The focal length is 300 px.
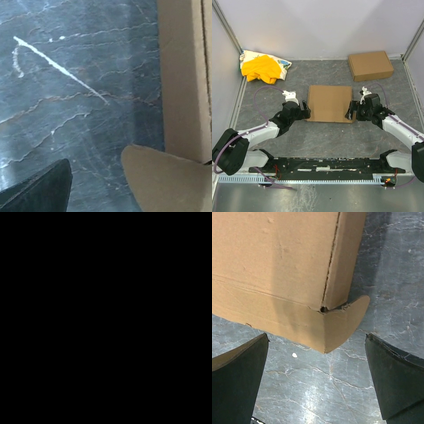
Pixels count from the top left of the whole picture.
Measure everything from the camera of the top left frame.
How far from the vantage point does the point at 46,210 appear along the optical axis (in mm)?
120

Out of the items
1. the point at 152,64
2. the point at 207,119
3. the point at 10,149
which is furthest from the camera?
the point at 152,64

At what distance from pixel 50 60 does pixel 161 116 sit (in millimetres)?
79

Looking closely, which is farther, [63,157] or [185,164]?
[63,157]

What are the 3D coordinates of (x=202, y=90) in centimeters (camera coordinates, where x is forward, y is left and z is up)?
(14.3, -4.7, 0.8)

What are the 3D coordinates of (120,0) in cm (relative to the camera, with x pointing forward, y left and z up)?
(21.1, -1.1, 7.1)

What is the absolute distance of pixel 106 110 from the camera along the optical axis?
0.654ft

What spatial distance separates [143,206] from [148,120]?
5.7 cm

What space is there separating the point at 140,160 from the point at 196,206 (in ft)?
0.143

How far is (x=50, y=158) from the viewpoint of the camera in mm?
190

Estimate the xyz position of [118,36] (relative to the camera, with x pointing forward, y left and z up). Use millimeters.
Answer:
(208, -9, 46)

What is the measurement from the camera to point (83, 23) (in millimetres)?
205

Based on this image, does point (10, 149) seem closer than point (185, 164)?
No

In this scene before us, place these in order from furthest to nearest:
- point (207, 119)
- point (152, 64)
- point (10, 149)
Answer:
point (152, 64) > point (10, 149) > point (207, 119)

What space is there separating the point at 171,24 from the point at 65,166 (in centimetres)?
10.4

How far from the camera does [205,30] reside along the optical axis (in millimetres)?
148

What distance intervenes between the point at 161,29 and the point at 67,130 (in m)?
0.091

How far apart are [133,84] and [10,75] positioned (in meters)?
0.076

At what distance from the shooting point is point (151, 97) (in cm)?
20.5

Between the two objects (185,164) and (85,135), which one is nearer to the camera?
(185,164)

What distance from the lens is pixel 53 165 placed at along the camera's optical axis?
0.140 metres

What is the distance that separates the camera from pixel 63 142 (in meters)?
0.193

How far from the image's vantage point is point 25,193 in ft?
0.348
